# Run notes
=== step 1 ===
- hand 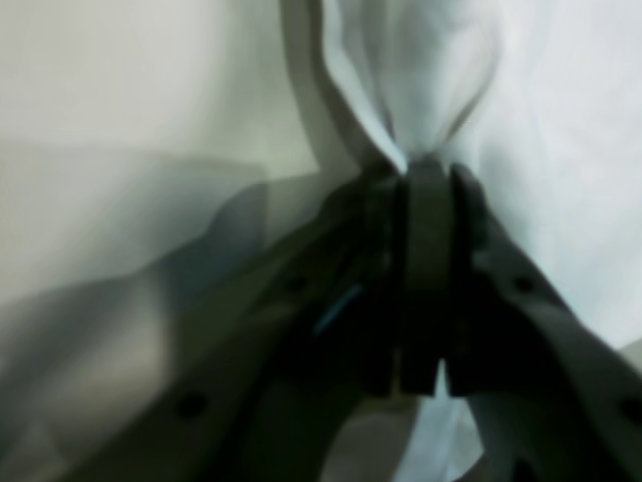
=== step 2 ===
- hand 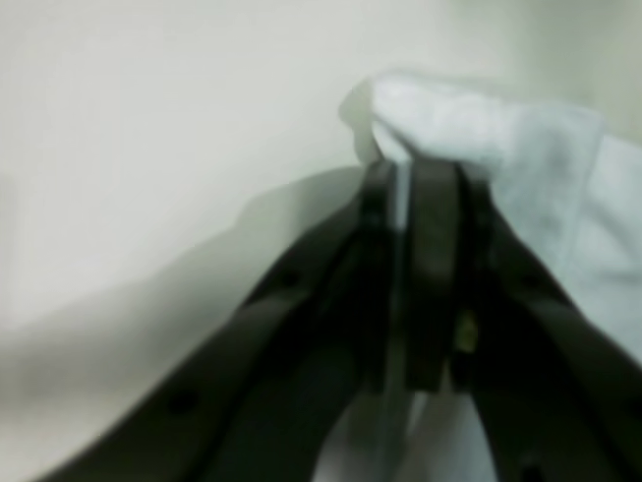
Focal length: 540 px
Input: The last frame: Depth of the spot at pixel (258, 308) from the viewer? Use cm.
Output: 8.2 cm
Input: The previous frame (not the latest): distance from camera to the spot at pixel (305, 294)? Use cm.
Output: 8.6 cm
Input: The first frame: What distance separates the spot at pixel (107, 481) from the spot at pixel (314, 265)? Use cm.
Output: 4.4 cm
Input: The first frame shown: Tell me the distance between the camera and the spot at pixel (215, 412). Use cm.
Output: 6.6 cm
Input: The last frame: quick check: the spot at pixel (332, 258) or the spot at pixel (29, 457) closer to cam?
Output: the spot at pixel (332, 258)
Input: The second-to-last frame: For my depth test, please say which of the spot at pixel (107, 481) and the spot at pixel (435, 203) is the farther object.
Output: the spot at pixel (435, 203)
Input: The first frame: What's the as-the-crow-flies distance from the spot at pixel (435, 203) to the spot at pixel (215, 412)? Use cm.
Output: 5.6 cm
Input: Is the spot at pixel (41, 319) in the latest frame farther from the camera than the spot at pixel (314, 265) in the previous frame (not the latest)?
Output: yes
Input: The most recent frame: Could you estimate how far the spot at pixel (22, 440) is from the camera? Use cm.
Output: 12.2 cm
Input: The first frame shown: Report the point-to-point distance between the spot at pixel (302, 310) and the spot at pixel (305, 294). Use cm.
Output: 0.4 cm
